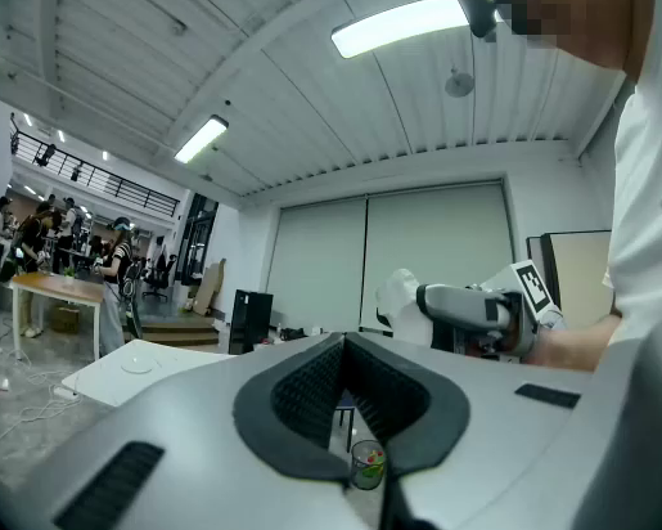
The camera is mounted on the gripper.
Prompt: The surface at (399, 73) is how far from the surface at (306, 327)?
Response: Best guess: 10.5 ft.

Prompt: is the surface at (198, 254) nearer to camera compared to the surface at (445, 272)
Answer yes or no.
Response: No.

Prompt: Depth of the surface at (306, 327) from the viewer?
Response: Roughly 9.6 ft.

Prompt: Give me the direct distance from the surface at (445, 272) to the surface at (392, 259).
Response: About 2.2 ft.

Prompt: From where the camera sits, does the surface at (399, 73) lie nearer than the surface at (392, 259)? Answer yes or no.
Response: Yes.

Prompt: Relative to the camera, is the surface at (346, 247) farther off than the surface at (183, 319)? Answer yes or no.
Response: No.

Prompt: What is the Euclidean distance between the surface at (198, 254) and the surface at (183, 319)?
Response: Estimated: 9.9 ft.

